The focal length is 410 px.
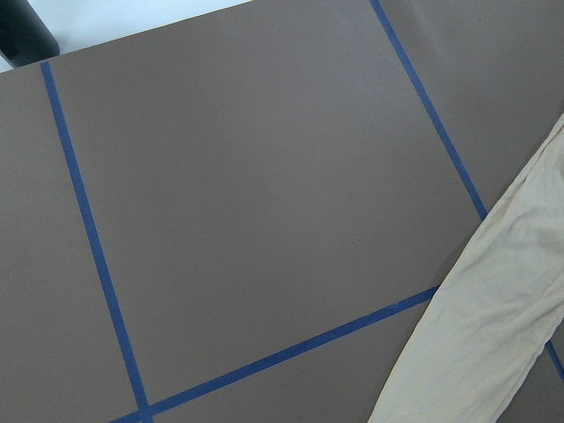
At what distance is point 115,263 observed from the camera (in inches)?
16.40

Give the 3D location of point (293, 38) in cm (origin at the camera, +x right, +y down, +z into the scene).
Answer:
(1.4, -21.2, 49.4)

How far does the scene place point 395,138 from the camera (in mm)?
470

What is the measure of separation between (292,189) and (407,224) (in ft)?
0.431

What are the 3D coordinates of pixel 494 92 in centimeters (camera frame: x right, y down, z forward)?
(25.6, -14.7, 49.3)

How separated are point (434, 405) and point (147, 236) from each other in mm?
331

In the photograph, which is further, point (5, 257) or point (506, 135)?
point (506, 135)

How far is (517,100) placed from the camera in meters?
0.493

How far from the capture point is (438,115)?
1.578 feet

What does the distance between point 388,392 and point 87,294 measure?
311mm

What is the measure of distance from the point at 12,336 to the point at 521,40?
665mm

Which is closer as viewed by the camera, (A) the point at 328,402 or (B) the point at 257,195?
(A) the point at 328,402

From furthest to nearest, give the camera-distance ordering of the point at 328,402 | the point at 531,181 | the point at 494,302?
the point at 531,181, the point at 494,302, the point at 328,402

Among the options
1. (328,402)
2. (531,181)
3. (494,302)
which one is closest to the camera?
(328,402)

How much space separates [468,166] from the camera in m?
0.467

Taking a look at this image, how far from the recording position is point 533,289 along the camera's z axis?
434 millimetres

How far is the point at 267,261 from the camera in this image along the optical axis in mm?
427

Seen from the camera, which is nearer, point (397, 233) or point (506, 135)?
point (397, 233)

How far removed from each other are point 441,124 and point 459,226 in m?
0.121

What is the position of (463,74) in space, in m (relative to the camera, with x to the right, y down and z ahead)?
(0.219, -0.169, 0.497)

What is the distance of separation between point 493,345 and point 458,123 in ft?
0.812

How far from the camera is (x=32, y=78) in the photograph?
18.12 inches

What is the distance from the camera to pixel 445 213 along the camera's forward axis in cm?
45.2
